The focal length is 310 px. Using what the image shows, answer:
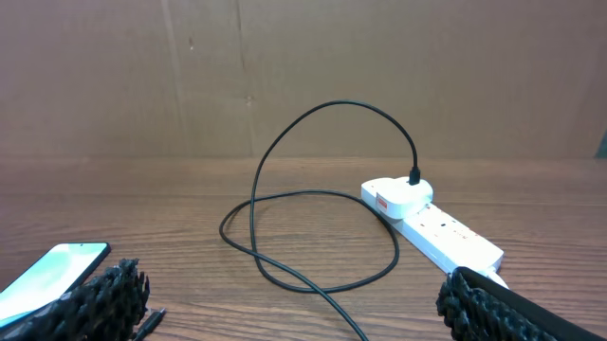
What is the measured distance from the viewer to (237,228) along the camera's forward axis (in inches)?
16.86

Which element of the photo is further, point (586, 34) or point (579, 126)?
point (579, 126)

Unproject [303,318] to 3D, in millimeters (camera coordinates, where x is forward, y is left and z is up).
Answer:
(294, -3, -143)

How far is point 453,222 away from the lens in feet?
1.22

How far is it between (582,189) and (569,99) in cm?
17.0

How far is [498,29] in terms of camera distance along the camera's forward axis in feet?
1.65

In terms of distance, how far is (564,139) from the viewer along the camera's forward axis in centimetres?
57.0

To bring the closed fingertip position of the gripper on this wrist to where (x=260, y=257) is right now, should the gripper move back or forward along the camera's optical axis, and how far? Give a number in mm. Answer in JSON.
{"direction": "forward", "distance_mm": 258}

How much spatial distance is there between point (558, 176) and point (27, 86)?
1.03 meters

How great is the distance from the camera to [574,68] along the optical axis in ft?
1.70

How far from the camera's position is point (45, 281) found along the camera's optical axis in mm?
340

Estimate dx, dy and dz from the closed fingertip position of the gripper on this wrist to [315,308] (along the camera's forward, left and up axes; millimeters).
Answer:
(210, -15, -103)

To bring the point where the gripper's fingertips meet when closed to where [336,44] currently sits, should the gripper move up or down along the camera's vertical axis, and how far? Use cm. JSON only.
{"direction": "up", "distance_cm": 25.4}

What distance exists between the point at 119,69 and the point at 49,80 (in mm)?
163

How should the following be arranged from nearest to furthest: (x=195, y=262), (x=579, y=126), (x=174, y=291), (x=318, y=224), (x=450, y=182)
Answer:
(x=174, y=291) < (x=195, y=262) < (x=318, y=224) < (x=450, y=182) < (x=579, y=126)

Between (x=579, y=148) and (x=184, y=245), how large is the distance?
0.71 meters

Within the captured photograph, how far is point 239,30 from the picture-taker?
1.791 feet

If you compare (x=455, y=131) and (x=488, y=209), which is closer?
(x=488, y=209)

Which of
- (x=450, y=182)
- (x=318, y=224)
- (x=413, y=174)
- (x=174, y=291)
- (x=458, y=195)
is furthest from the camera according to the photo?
(x=450, y=182)

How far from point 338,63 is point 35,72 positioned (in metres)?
0.61

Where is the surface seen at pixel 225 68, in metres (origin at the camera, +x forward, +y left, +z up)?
(0.579, 0.142, 0.190)

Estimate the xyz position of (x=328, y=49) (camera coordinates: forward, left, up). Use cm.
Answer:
(54.4, -5.0, 21.3)

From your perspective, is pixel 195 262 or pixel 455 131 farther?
pixel 455 131

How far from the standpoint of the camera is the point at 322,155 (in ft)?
2.09

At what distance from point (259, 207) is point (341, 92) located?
0.27m

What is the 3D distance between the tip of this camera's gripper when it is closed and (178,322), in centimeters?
25.9

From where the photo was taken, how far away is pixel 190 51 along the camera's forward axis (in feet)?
1.87
